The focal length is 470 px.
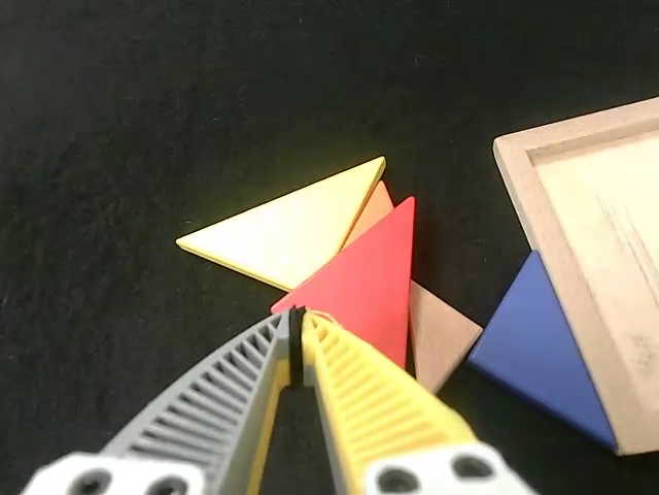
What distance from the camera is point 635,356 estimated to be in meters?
0.14

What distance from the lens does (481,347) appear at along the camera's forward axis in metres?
0.15

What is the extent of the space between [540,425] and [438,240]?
0.07 metres

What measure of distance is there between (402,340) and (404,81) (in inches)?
4.79

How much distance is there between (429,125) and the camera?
0.20 metres

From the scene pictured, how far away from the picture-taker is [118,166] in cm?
22.5

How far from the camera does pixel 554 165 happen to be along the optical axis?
6.95 inches

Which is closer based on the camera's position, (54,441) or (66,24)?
(54,441)

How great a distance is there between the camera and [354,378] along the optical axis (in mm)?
100

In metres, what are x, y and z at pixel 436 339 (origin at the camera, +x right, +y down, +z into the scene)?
(0.039, 0.033, 0.157)

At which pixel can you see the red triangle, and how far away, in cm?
[367, 284], 15.9 cm

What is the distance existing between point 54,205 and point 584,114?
237mm

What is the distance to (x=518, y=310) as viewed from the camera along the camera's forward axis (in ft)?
0.51

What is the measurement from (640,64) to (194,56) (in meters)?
0.21

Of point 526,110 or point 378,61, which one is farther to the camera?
point 378,61

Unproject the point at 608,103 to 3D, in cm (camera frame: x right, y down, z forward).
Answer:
(11.6, -5.5, 18.8)

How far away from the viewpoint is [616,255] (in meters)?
0.16

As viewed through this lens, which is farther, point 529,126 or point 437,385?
point 529,126
